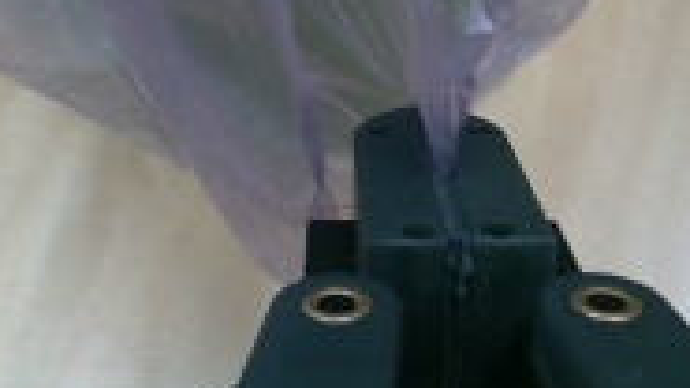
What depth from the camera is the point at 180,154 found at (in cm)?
20.2

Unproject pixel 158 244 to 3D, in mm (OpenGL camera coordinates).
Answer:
(-45, -12, -196)

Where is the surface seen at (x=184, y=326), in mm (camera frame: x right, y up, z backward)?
(-36, -30, -184)

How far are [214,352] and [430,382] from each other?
0.334 ft

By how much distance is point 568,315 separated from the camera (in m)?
0.08

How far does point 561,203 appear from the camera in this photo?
18.6 cm

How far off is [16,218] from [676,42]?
174 millimetres

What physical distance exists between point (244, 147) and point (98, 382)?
2.46 inches

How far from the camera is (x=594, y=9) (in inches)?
8.41

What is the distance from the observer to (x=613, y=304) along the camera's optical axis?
0.258 feet

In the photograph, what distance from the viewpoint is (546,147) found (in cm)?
19.4

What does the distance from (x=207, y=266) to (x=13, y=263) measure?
49 millimetres

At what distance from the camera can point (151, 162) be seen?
8.19 inches

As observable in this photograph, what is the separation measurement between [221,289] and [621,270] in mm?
89

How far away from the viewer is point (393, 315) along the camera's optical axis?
0.245ft

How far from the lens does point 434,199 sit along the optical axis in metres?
0.09

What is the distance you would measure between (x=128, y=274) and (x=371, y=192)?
114 millimetres

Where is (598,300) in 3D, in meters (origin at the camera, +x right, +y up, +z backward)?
(0.025, -0.010, -0.079)
